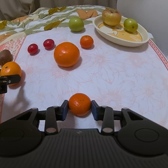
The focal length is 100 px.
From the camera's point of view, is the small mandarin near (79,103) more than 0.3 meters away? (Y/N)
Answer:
N
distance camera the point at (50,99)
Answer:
about 0.178 meters
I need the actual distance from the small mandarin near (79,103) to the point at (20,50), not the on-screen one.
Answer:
about 0.274 meters
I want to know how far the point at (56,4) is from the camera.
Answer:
about 0.987 meters
